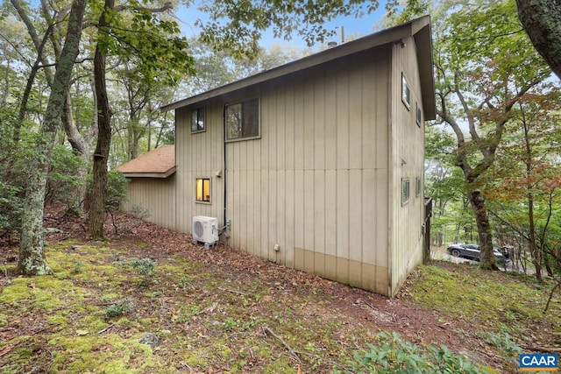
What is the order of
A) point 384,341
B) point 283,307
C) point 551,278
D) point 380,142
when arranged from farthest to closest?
point 551,278 > point 380,142 > point 283,307 > point 384,341

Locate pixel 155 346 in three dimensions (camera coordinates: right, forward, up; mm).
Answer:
(-1266, 2387, -1617)

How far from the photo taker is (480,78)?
809cm

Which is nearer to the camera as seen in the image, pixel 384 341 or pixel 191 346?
pixel 191 346

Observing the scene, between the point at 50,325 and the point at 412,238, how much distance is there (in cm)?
764

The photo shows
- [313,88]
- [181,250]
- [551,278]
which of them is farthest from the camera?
[551,278]

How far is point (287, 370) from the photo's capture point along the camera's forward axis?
92.5 inches

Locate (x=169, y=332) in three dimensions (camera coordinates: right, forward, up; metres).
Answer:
(-1.26, 2.67, -1.65)

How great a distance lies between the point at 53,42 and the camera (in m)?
7.98

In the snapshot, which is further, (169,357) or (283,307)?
(283,307)

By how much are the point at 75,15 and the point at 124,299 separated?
441cm

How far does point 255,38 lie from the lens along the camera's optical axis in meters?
6.52

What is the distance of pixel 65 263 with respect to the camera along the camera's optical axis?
424cm

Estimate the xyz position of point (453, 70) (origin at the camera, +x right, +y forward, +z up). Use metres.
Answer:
(7.42, 10.09, 5.00)

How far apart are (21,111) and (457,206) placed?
74.5 ft

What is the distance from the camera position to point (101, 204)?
6254 mm

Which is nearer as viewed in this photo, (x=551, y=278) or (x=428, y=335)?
(x=428, y=335)

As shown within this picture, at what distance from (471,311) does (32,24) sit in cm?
1523

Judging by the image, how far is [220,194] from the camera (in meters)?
7.27

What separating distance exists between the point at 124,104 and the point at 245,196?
49.7 feet

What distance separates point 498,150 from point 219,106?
32.2ft

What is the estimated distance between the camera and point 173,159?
9938mm

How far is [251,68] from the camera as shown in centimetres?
1828
